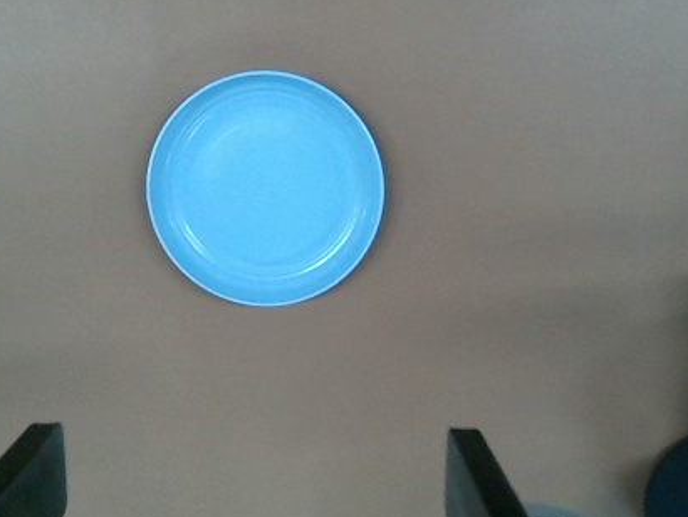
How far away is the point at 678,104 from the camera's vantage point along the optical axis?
0.563m

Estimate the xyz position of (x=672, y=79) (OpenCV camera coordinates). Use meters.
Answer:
(0.279, -0.153, 0.557)

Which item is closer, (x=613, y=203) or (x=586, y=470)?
(x=613, y=203)

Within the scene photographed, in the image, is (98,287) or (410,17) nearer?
(410,17)

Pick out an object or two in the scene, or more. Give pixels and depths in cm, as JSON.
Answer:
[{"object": "sky blue plate", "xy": [265, 187], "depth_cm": 55.7}]

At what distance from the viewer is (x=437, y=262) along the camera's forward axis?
0.587 metres

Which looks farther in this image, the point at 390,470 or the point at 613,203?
the point at 390,470

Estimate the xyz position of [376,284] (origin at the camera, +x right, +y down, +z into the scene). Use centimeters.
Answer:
(2.9, 2.3, 59.0)

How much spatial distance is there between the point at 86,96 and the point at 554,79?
40.2 cm

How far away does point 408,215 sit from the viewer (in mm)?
576

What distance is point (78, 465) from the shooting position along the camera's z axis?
619 millimetres

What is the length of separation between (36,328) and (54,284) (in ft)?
0.152

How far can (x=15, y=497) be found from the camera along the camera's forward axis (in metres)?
0.124

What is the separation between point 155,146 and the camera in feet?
1.734

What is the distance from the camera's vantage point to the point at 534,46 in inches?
21.47

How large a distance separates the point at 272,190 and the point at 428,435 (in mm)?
273

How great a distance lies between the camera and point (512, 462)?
63.7 centimetres

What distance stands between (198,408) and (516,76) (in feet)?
1.353
